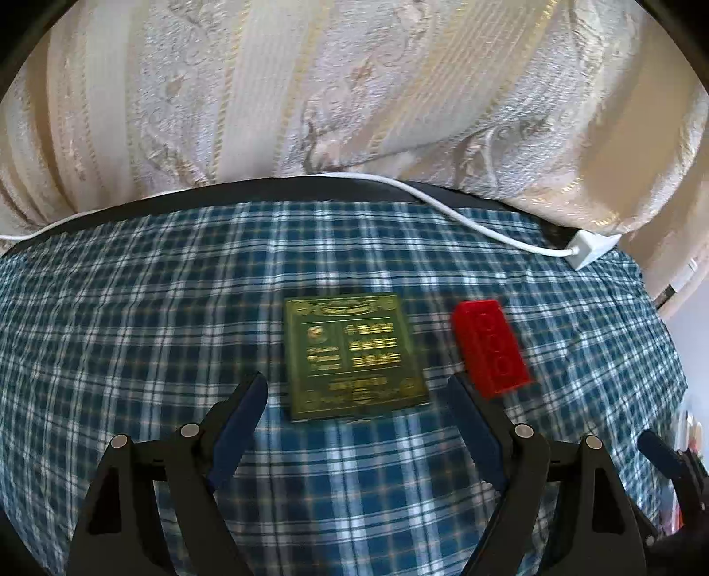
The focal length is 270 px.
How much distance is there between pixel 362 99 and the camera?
192 millimetres

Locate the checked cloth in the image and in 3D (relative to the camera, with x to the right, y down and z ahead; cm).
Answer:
[132, 354], at (-15.1, 3.7, 13.6)

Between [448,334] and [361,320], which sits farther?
[448,334]

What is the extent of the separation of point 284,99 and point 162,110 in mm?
120

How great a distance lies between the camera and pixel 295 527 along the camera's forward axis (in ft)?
0.32

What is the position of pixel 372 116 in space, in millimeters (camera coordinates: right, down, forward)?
(15, -167, 207)

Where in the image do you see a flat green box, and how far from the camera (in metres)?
(354, 354), 0.139 metres

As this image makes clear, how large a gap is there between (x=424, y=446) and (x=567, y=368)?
0.473ft

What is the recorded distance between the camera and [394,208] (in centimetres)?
25.7

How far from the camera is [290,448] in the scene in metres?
0.12

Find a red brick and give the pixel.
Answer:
(489,346)

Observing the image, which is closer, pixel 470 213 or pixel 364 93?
pixel 364 93

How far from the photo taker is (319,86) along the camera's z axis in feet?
0.58

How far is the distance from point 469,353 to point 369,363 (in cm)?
6.7

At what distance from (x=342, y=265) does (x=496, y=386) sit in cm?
13.5

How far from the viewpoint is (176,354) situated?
0.14 metres

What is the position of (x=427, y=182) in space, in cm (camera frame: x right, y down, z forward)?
(8.1, -13.1, 27.9)

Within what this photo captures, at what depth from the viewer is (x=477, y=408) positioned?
8.4 cm

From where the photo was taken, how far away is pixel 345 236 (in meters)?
0.22

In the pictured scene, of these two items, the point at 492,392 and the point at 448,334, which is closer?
the point at 492,392
